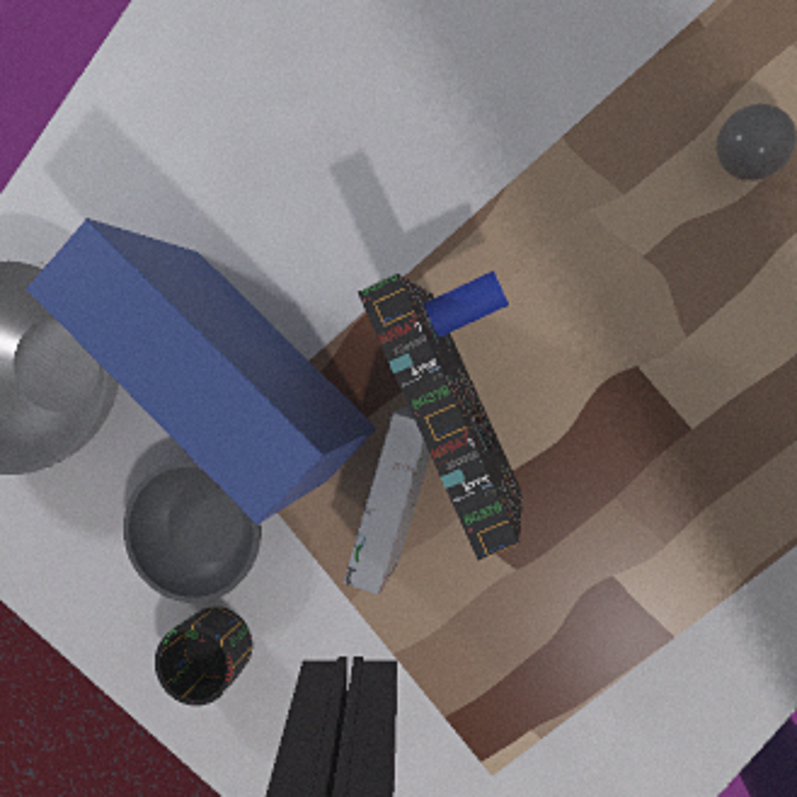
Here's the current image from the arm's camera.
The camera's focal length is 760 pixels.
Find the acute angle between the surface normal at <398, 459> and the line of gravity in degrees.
0
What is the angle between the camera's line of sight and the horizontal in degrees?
80
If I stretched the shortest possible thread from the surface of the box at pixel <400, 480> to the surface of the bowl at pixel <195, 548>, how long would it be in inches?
2.6
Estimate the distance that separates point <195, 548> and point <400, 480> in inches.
6.9
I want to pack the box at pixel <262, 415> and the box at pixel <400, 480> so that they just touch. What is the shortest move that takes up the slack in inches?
0.7
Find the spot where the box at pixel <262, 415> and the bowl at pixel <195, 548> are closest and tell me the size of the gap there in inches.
1.3
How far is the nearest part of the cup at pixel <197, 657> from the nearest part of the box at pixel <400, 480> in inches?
3.8
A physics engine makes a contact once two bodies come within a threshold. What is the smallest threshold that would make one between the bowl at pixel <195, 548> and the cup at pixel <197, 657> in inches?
0.4
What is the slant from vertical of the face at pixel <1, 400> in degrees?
51
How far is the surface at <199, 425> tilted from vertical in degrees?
90
